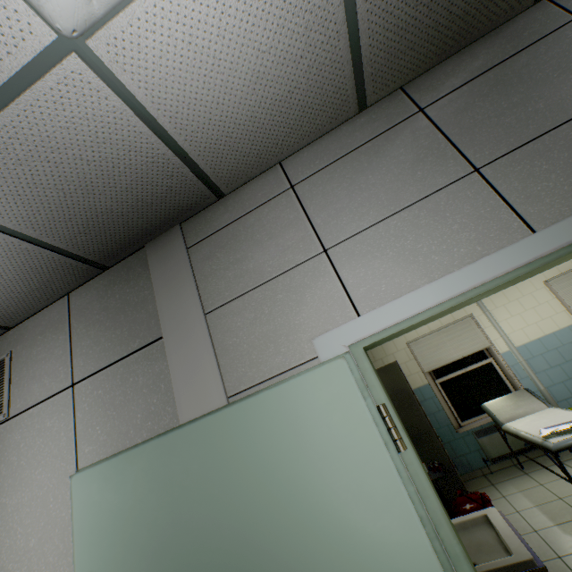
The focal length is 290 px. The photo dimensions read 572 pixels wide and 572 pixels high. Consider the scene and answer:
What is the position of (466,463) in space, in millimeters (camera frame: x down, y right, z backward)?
(3072, 3134, -4953)

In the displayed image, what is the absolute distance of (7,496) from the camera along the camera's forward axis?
1.79 meters

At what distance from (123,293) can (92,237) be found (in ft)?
1.35

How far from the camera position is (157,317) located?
70.8 inches

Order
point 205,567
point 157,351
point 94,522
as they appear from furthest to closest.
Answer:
point 157,351
point 94,522
point 205,567

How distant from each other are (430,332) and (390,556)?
5321 millimetres

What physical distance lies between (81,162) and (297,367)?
143 centimetres

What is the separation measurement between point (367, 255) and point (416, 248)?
224mm

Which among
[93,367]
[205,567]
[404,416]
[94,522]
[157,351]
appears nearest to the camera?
[205,567]

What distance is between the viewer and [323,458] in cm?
113

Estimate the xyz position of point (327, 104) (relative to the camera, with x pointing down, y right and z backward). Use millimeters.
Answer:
(-999, 228, -1571)

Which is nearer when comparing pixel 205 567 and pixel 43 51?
pixel 43 51

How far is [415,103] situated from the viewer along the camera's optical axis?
1.61 m

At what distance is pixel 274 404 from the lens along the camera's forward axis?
1.24m

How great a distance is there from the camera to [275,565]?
105 centimetres

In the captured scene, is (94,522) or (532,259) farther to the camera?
(94,522)

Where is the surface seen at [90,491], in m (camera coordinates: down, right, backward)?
(0.95, -0.91, -1.33)

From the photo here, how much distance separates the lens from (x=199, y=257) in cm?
182

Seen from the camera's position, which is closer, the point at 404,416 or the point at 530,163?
the point at 530,163

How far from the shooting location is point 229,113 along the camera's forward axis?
1423 mm

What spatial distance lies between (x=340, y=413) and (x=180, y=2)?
64.9 inches

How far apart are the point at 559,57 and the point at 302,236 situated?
152 cm

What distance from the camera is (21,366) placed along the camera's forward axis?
211 centimetres
